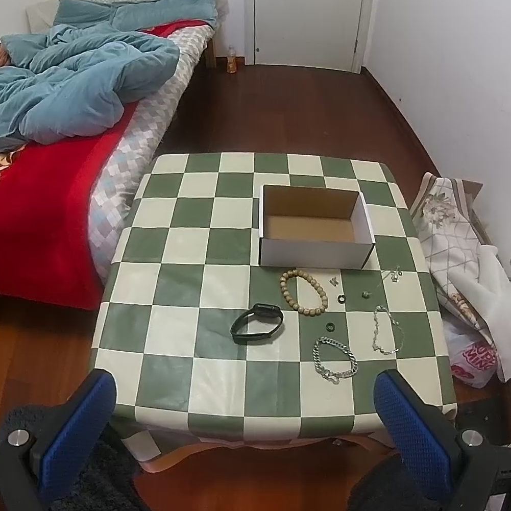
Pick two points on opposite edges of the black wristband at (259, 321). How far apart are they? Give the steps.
Physical size ≈ 7.9 cm
Edges: (231, 327), (283, 317)
Apparent size = √((283 - 231)² + (327 - 317)²) = 53 px
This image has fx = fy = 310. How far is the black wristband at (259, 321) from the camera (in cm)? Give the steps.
Distance from the camera = focal length · physical size / apparent size = 310 · 7.9 / 53 = 46.2 cm
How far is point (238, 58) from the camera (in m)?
2.03
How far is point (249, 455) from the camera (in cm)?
73.3
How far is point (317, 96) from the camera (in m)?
1.77
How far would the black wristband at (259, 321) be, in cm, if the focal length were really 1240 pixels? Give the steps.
Distance from the camera = focal length · physical size / apparent size = 1240 · 7.9 / 53 = 184.8 cm
